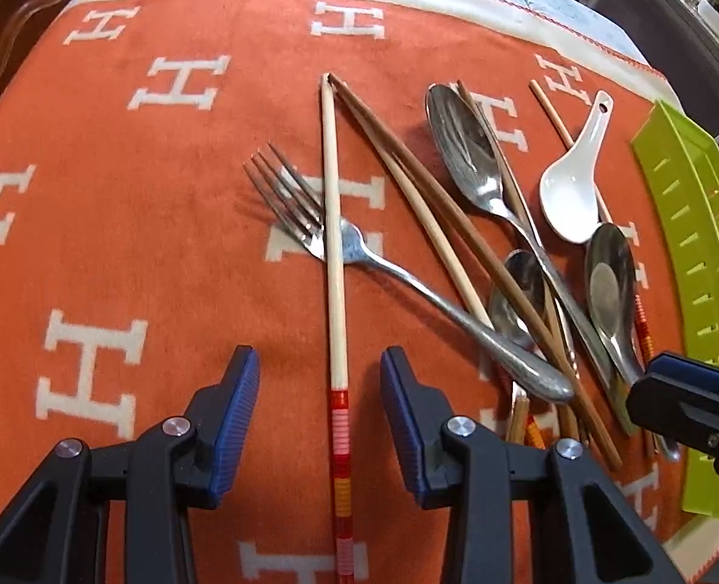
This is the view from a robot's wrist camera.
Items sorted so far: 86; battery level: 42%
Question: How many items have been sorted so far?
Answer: 86 items

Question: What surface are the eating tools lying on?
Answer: They are lying on an orange cloth with a pattern of pale letter H shapes.

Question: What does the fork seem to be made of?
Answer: Shiny metal

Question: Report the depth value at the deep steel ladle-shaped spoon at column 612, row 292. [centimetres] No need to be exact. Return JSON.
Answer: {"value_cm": 16}

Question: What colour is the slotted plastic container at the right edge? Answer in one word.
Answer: Green

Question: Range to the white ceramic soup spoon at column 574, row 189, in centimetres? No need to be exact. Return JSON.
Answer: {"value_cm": 18}

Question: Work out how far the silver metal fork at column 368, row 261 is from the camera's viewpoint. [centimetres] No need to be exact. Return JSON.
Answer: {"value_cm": 14}

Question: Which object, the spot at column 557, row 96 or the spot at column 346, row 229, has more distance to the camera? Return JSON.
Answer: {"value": "spot at column 557, row 96"}

